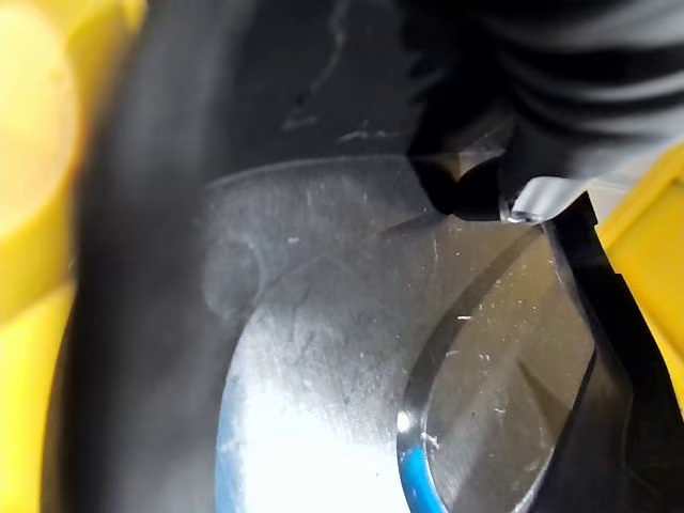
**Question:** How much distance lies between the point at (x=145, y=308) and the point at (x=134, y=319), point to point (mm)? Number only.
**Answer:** 5

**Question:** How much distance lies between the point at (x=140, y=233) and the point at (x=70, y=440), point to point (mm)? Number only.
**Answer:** 69

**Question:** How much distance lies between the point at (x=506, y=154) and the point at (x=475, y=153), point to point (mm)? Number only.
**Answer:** 27

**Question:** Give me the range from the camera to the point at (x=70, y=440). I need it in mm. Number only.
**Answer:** 100

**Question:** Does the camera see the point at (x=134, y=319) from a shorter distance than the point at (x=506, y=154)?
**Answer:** No

